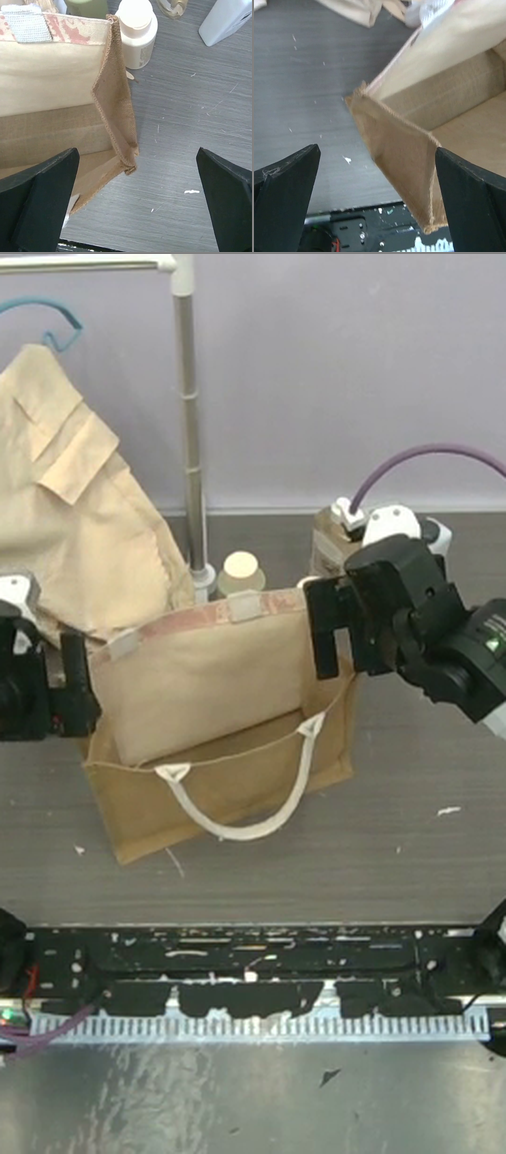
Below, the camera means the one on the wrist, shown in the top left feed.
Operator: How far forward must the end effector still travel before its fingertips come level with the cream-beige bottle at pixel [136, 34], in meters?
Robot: 0.21 m in the pointing direction.
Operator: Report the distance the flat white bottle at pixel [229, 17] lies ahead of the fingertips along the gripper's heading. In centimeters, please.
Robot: 26 cm from the fingertips.
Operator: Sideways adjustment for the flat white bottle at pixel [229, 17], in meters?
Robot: 0.15 m right.
